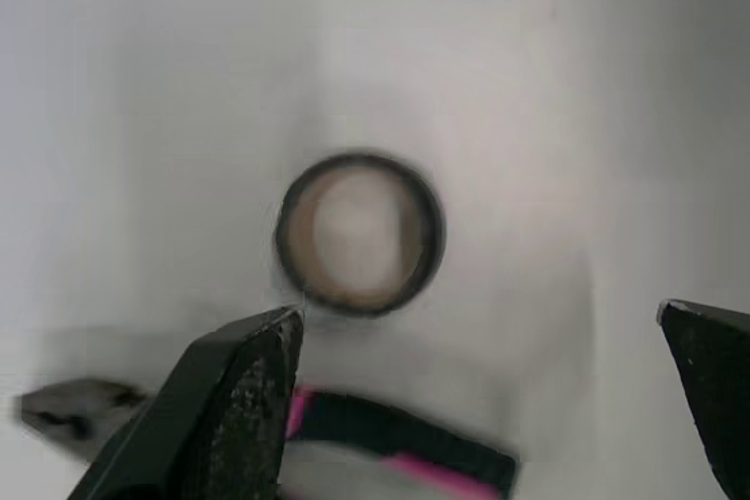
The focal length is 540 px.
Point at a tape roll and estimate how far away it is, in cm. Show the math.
Pixel: (420, 213)
Endpoints: (281, 207), (441, 260)
Apparent size = sqrt((441 - 281)^2 + (260 - 207)^2) = 169 px
Real size: about 4.2 cm
Depth = focal length * real size / apparent size = 540 * 4.2 / 169 = 13.4 cm
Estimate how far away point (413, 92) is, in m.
0.125
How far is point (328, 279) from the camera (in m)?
0.133
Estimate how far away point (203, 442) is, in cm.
6.0
